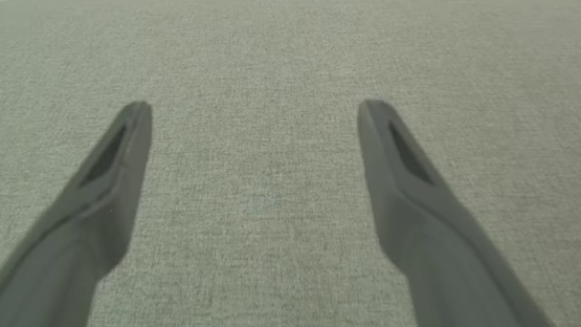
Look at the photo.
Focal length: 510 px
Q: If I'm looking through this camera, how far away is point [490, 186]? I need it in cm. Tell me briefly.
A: The depth is 25.4 cm.
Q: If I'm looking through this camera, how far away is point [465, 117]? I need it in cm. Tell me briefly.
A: The depth is 29.0 cm.
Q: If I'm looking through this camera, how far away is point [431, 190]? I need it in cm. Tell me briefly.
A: The depth is 8.9 cm.
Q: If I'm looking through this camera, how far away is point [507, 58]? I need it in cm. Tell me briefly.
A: The depth is 33.9 cm.
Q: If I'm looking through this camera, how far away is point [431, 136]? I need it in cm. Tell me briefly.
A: The depth is 27.9 cm.
